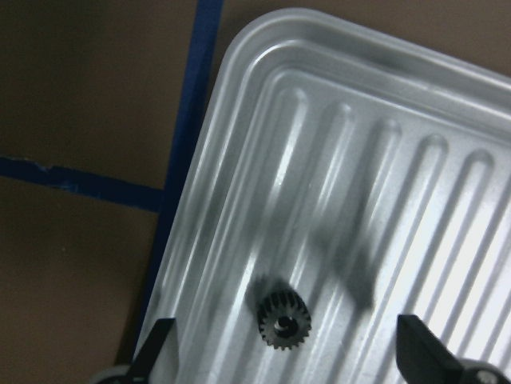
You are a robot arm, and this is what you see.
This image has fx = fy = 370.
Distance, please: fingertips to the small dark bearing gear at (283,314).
Around 15 millimetres, I'd say.

